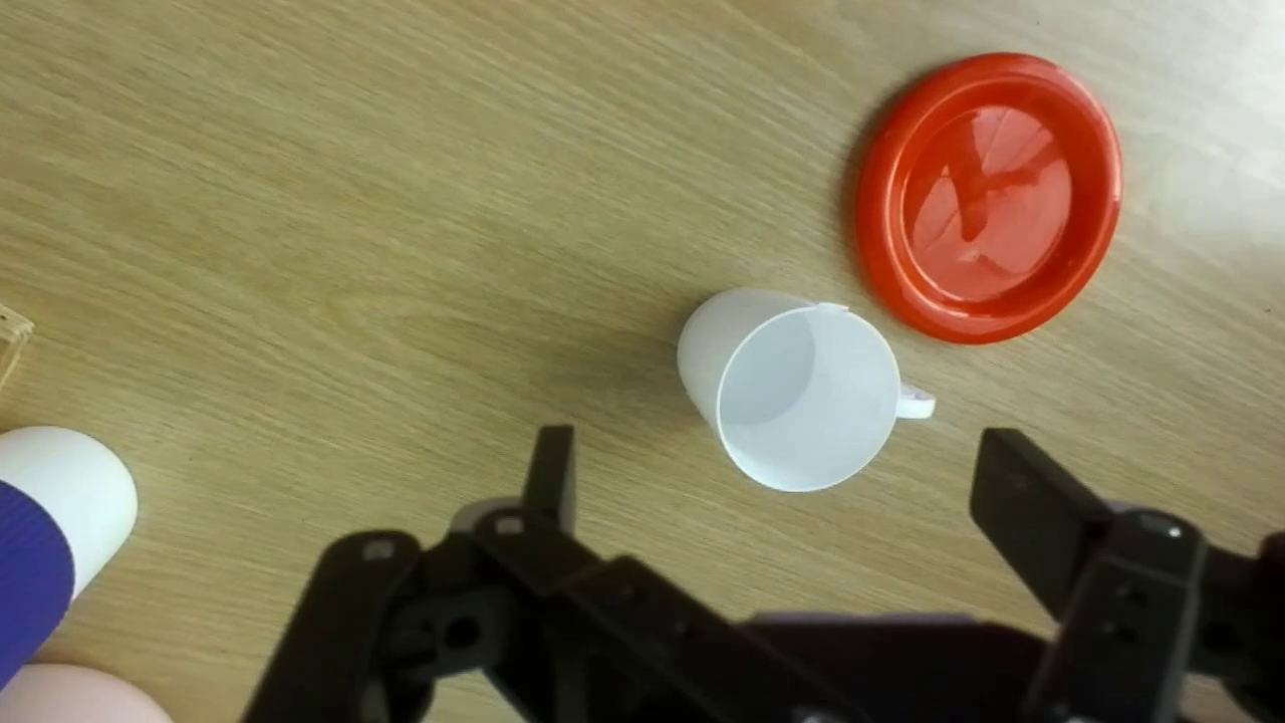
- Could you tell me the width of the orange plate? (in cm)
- 13.3 cm
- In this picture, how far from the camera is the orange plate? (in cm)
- 35.1 cm
